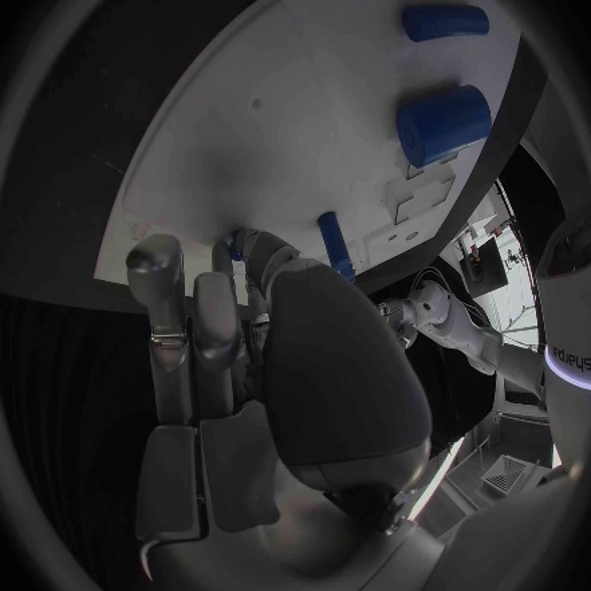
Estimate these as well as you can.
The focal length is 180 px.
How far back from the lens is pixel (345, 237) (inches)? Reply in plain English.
The distance between the lens and pixel (345, 237) is 8.5 in.

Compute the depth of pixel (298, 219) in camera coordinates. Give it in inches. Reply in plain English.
The range from the camera to pixel (298, 219) is 5.2 in.

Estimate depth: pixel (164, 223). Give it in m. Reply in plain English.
Seen from the camera, pixel (164, 223) lies at a depth of 0.086 m.

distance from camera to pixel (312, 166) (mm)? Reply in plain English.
Pixel (312, 166) is at a depth of 94 mm.

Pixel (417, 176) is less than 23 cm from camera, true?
yes

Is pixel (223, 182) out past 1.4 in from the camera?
yes

